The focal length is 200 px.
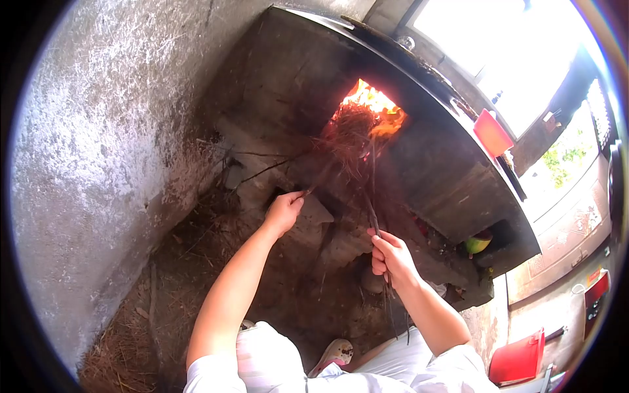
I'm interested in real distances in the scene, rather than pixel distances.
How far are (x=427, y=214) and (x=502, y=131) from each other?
433 mm

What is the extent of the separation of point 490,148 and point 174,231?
4.155ft

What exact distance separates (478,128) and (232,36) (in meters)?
0.840

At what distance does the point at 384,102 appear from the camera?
0.743 meters

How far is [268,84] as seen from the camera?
20.54 inches

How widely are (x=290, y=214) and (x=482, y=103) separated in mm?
1873

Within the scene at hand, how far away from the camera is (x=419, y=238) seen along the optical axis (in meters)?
0.563

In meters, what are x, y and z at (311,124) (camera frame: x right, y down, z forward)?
(-0.021, -0.204, 0.581)

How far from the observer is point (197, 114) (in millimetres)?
444

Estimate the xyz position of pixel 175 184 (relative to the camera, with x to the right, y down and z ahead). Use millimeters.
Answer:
(-460, -23, 527)

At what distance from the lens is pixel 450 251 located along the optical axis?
2.008 feet

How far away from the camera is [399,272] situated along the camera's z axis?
295 mm

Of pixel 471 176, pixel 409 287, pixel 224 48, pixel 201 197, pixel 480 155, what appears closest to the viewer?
pixel 409 287

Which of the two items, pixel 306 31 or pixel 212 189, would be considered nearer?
pixel 306 31

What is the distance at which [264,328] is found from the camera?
0.910 feet

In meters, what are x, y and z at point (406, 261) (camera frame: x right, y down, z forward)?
(0.152, 0.120, 0.308)

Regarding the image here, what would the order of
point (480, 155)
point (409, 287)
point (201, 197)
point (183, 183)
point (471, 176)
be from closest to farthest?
point (409, 287) < point (480, 155) < point (471, 176) < point (183, 183) < point (201, 197)

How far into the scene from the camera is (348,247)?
27.54 inches

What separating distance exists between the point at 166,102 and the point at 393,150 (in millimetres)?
597

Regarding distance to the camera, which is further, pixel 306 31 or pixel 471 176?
pixel 471 176

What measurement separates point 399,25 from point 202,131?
5.350ft

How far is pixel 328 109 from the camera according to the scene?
1.726 feet

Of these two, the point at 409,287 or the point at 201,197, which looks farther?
the point at 201,197
